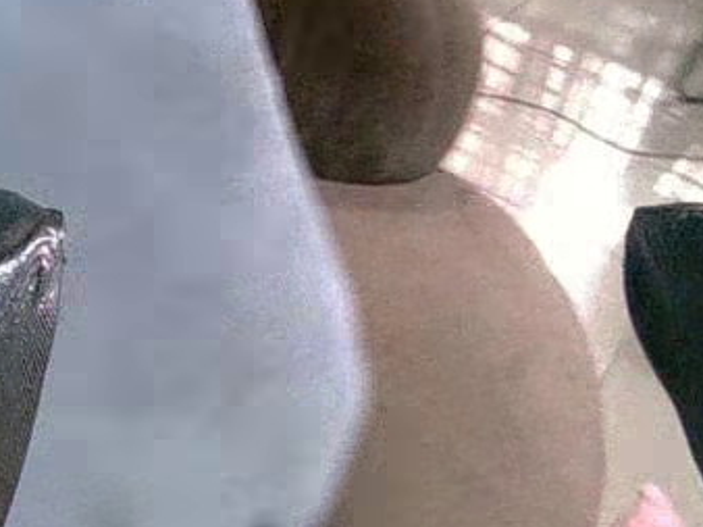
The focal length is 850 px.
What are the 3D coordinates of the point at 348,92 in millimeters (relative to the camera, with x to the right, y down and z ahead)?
(-3, -145, 704)

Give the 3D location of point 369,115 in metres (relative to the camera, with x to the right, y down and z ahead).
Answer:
(0.014, -0.127, 0.713)

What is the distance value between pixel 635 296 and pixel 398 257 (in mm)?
542

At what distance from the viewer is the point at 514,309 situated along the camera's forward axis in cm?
64.3

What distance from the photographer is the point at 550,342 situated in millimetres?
632

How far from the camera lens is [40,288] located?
9.2 cm

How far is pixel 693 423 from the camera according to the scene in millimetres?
99

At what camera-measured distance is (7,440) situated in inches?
3.45

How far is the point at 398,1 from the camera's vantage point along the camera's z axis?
0.661m

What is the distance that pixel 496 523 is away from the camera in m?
0.519

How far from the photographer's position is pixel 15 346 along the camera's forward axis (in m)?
0.085

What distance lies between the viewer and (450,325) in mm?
606

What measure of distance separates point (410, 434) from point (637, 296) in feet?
1.420

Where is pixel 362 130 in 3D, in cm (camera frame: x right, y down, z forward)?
(0.9, -11.5, 72.1)
